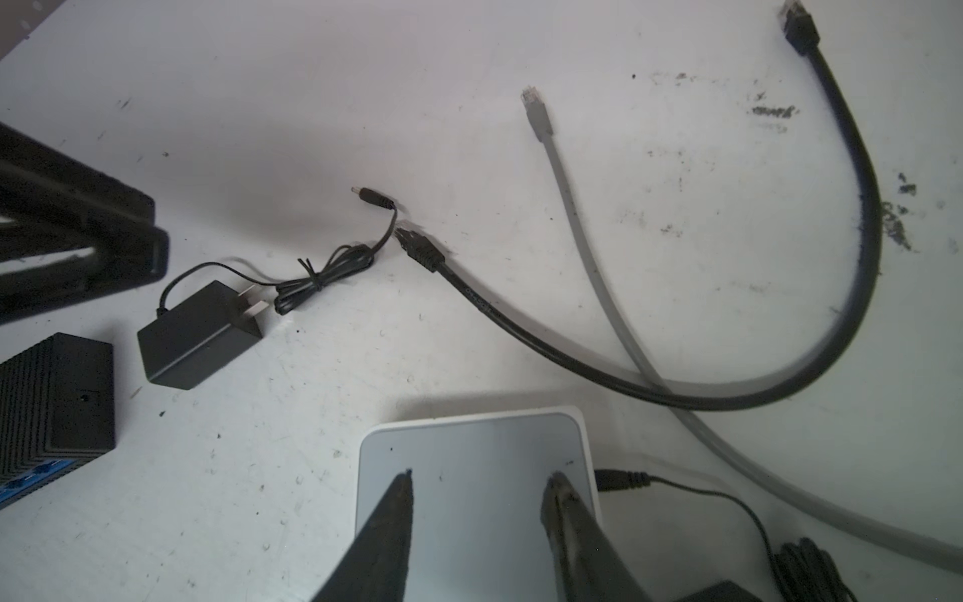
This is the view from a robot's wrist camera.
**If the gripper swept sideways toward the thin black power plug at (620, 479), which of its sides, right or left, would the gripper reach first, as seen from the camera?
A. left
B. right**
A

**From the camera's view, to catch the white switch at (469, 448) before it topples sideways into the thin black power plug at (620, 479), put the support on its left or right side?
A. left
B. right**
B

